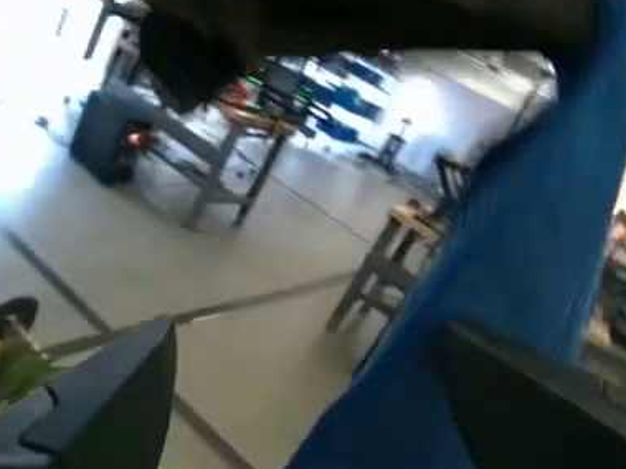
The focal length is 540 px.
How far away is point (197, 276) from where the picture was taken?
3068 millimetres

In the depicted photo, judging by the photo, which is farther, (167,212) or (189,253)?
(167,212)

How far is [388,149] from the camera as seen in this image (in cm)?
520.1

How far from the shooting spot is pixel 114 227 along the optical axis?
3.086 metres

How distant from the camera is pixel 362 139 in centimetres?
526.9

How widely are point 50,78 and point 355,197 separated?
2.947 m

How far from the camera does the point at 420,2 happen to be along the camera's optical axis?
0.319 feet

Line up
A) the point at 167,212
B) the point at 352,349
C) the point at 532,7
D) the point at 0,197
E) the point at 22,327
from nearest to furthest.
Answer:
the point at 532,7 < the point at 22,327 < the point at 0,197 < the point at 352,349 < the point at 167,212

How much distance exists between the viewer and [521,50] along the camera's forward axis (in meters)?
0.109

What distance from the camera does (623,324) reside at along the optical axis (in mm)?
2883

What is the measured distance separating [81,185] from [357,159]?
279.7 cm

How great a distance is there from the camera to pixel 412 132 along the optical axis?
201.86 inches

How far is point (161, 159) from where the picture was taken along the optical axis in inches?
151.73

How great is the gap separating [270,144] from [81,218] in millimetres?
1595

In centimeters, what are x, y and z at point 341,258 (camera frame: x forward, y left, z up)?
(461.2, -22.6, -20.6)

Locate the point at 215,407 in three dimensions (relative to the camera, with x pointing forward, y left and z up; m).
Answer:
(2.201, 0.411, -0.721)

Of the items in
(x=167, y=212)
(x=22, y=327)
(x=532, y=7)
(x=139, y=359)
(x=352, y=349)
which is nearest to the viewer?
(x=139, y=359)

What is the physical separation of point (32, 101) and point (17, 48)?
0.645 metres

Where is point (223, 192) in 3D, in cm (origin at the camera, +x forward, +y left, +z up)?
(388.1, 65.7, 30.5)

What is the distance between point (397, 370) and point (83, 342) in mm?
2226

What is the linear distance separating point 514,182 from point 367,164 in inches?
209.41

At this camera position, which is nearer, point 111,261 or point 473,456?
point 473,456

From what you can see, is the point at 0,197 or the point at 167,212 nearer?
the point at 0,197
